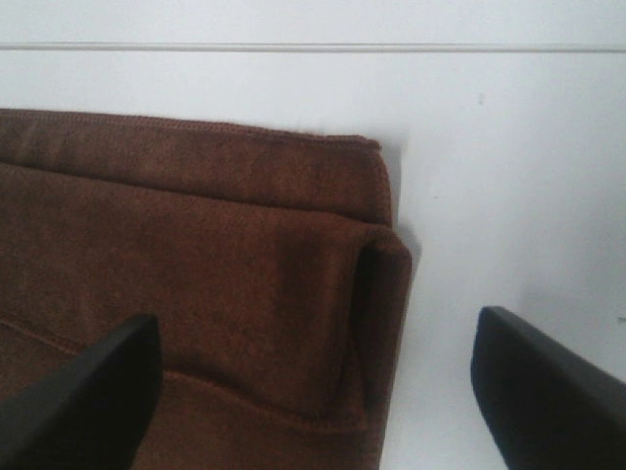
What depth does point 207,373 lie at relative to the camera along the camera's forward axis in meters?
0.191

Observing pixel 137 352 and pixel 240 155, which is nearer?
pixel 137 352

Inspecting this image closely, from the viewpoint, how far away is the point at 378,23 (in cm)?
18.9

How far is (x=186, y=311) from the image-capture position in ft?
0.643

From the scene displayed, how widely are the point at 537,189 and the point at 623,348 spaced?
0.180ft

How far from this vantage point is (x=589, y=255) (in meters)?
0.158

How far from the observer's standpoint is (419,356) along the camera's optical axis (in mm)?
170

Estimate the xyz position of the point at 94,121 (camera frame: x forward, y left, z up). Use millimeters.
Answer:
(222, 98, 51)

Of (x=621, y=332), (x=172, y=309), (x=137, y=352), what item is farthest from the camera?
(x=172, y=309)

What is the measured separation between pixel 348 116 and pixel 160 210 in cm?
8.5

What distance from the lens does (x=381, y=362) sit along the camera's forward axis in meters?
0.172

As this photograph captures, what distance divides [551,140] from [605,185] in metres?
0.022

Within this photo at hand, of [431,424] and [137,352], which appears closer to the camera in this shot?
[137,352]

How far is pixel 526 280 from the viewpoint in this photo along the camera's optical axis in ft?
0.534

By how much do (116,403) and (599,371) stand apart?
0.292 feet

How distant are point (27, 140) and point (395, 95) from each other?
0.172 m

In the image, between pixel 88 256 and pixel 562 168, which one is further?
pixel 88 256

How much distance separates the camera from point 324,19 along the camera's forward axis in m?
0.196

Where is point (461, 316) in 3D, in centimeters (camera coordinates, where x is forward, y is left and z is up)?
(16.8, -5.0, -2.7)

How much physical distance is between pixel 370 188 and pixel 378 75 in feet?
0.146

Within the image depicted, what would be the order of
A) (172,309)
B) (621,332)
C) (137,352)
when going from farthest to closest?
(172,309), (621,332), (137,352)

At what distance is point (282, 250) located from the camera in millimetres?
184

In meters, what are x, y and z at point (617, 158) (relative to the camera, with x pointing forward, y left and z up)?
(0.159, -0.098, 0.025)
